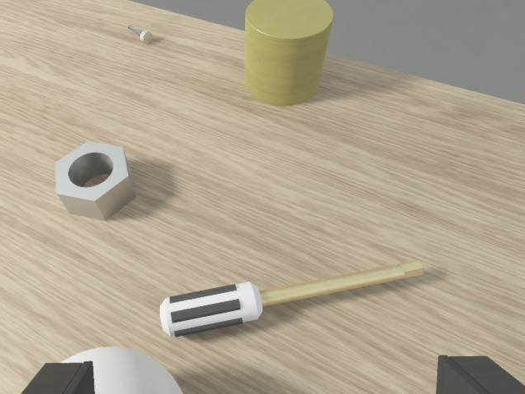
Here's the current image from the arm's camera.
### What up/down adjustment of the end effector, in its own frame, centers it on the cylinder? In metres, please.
up by 0.114

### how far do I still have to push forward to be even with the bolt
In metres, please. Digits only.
0.232

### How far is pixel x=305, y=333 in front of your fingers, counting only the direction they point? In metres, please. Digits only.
0.081

